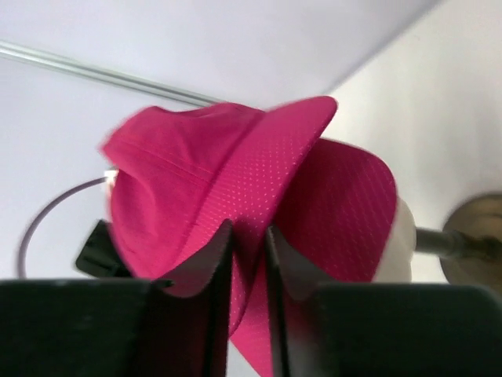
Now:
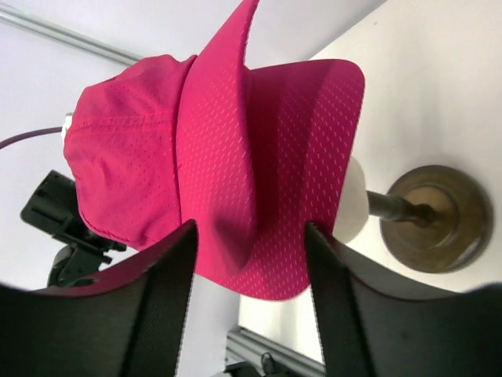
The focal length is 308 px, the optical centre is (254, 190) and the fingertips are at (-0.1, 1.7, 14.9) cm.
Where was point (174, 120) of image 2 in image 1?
[211, 182]
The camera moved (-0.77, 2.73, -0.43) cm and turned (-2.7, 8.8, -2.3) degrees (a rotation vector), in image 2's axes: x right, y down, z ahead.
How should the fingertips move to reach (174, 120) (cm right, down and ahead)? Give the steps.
Same point in image 1: (211, 182)
Lens distortion: small
Corrected for the turn = (211, 182) rotated by (2.7, -8.8, 2.3) degrees = (162, 164)
Shift in y = 164 - 120 = 44 px
Pixels from centre = 164 - 190 = -26 px
Depth = (focal length * move down - pixels from centre * move ahead) / shift = (308 * 2.73 - (-26) * (-0.43)) / 44 = (840.84 - 11.18) / 44 = 829.66 / 44 = 18.9 cm
Right of the camera = (x - centre x) * depth / focal length = (174 - 254) * 18.9 / 308 = -4.9 cm
Down from the camera = (y - centre y) * depth / focal length = (120 - 190) * 18.9 / 308 = -4.3 cm
Offset = (right, down, depth) - fingertips = (-4.9, -4.3, 18.9) - (-0.1, 1.7, 14.9) = (-4.8, -6.0, 4.0) cm
Would closing now pinch that exact spot? no
